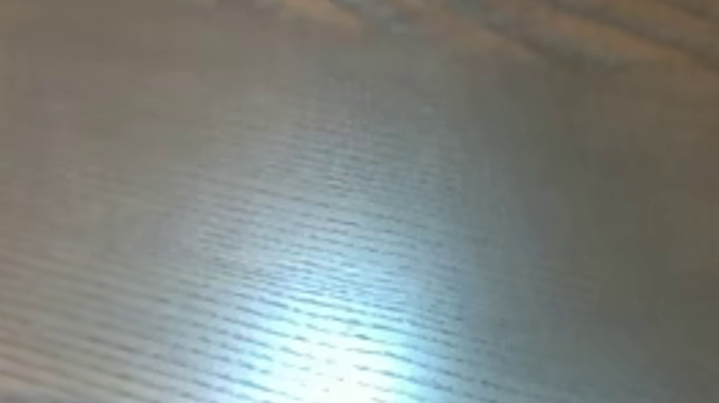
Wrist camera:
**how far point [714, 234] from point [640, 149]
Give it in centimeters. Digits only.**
4.7

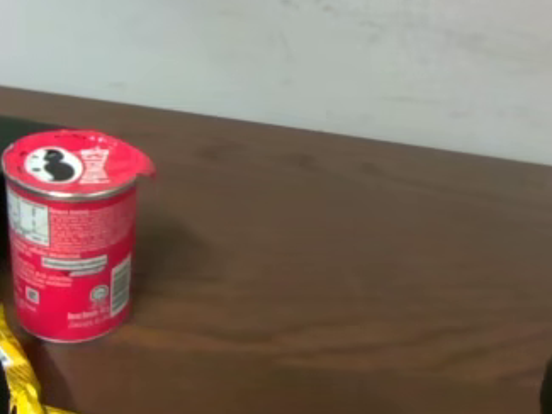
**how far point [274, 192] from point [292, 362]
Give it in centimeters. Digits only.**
19.4

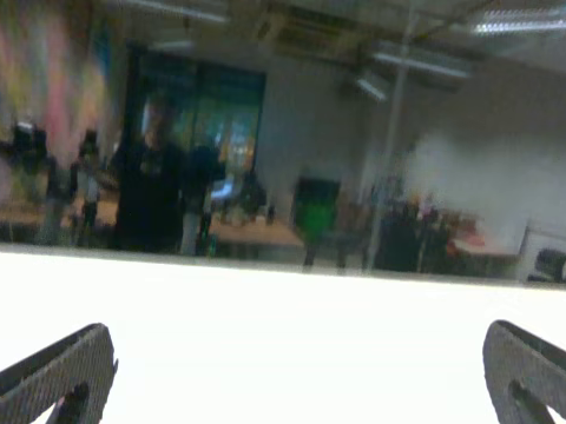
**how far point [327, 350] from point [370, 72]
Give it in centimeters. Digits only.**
172.1

